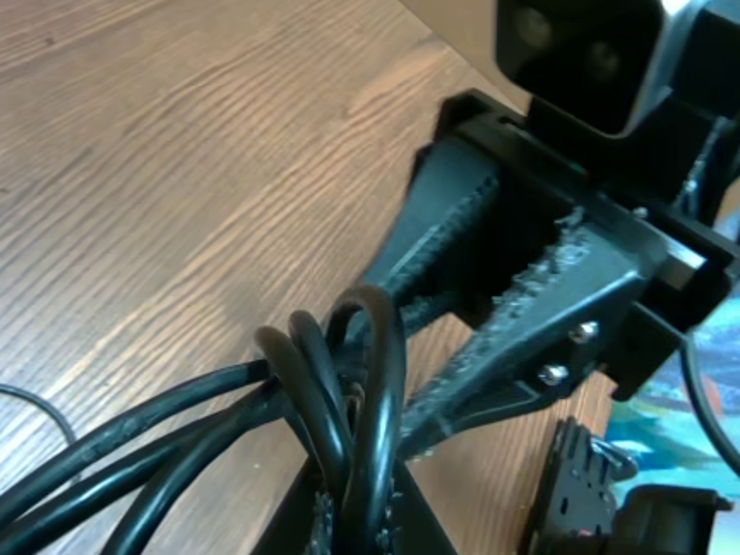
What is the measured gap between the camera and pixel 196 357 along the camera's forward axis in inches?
16.07

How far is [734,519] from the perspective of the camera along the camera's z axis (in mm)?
327

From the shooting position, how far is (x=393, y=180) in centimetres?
59.4

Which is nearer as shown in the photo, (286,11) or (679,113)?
(679,113)

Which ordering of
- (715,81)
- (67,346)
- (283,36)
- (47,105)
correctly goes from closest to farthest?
(715,81)
(67,346)
(47,105)
(283,36)

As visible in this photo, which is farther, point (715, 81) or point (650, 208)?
point (650, 208)

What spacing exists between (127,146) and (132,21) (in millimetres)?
149

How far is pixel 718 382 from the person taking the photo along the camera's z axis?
94.0 cm

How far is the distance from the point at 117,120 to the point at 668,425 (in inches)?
41.62

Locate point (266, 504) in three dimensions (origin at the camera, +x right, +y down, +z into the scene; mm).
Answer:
(-72, 158, 385)

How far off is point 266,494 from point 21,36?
1.382ft

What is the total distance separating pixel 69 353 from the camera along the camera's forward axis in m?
0.368

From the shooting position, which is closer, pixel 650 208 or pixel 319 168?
pixel 650 208

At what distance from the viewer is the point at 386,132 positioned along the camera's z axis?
62.2 cm

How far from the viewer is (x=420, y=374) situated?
0.495 meters

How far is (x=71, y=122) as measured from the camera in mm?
446

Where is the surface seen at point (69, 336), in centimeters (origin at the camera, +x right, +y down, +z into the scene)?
(-20.4, 4.0, 37.3)

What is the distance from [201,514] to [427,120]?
0.494 m

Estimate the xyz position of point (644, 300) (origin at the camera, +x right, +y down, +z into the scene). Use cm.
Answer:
(8.1, 0.7, 16.4)

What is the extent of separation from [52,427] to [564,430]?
42.9 cm

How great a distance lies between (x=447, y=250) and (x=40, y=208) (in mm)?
362

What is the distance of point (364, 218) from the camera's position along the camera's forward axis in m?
0.549

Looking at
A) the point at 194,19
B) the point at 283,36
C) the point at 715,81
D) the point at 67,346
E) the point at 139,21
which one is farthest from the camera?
the point at 283,36
